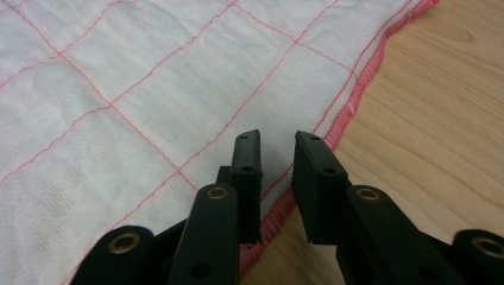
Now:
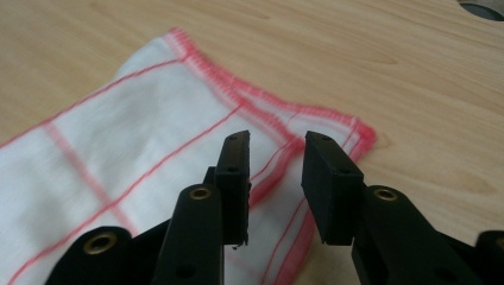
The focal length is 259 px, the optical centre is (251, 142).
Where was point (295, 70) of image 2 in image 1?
out of view
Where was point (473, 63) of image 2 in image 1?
out of view
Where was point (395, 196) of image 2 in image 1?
on the gripper
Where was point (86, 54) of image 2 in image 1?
out of view
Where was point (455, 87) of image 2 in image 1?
out of view
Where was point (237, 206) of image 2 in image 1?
on the gripper
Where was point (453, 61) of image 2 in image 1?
out of view
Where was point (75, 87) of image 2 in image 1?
out of view
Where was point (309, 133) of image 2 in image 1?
on the gripper
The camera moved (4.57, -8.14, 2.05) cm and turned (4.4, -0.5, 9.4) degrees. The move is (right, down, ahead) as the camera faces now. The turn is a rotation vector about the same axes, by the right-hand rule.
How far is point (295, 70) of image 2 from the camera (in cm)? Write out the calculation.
In image 1: out of view, so can't triangulate
Estimated depth ≈ 17.2 cm
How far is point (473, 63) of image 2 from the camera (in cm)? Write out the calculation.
In image 1: out of view, so can't triangulate
Estimated depth ≈ 17.0 cm
